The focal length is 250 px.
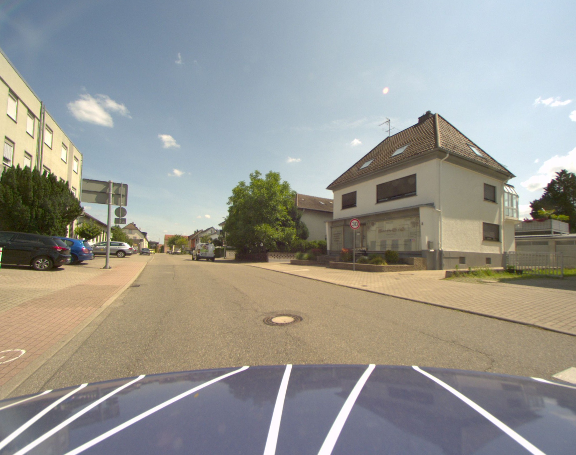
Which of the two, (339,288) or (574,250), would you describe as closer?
(339,288)

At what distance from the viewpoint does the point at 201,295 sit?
794 cm

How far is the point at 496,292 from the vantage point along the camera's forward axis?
7.24 meters

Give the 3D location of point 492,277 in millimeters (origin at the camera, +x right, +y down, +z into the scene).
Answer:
(9305, 2273, 10880)

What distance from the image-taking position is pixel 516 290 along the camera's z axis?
24.6ft

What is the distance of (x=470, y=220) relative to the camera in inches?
661

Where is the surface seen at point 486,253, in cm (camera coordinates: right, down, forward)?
(1449, 189, 1757)

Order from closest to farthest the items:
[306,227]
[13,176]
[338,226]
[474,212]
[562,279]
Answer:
1. [562,279]
2. [13,176]
3. [474,212]
4. [338,226]
5. [306,227]

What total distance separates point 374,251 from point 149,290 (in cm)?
1506

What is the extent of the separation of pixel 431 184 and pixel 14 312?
1876 centimetres

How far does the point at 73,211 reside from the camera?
1531 centimetres

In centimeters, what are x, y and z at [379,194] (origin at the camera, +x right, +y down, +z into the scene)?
(719, -257, 1931)

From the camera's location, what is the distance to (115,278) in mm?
10967

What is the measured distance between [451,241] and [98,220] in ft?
136

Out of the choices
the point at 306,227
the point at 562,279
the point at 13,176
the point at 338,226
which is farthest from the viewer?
the point at 306,227

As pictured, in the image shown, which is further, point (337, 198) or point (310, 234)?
point (310, 234)

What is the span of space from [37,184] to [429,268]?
23.5 metres

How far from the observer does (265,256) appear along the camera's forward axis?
24865 mm

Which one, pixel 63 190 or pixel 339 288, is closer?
pixel 339 288

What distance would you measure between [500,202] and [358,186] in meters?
10.8

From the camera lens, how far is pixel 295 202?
28.1 metres

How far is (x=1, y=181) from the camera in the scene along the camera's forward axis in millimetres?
14103

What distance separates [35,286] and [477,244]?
2336 centimetres
